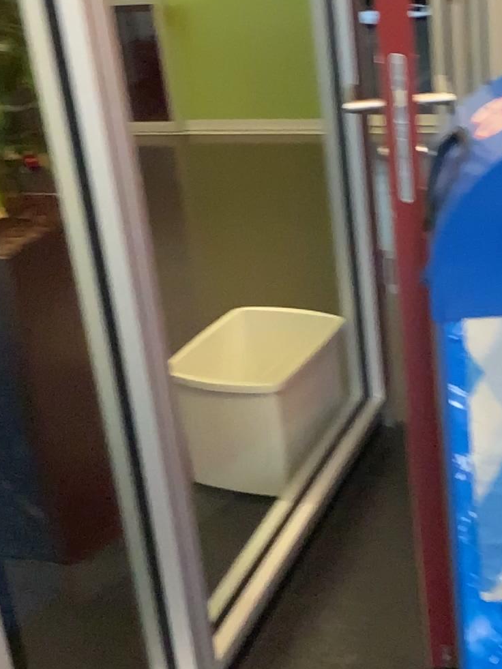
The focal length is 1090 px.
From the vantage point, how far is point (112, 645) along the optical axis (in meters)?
2.22

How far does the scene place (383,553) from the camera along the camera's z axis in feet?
7.70

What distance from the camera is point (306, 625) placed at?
7.11 feet

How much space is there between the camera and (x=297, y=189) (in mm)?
2554

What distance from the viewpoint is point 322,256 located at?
8.74 ft

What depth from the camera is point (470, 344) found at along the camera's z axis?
4.44ft

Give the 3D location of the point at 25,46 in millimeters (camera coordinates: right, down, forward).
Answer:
(-326, -417, 1582)

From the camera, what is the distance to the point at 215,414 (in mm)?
2530

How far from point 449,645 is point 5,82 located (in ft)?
4.33

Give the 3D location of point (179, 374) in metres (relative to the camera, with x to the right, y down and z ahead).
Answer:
(-0.16, 0.09, 2.50)

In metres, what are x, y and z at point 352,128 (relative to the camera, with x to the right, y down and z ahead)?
(0.24, -0.48, 2.50)

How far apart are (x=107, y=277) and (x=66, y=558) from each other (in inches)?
36.7

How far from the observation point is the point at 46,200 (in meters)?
2.28

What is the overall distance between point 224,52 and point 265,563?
1063mm

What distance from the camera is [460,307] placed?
1334 millimetres
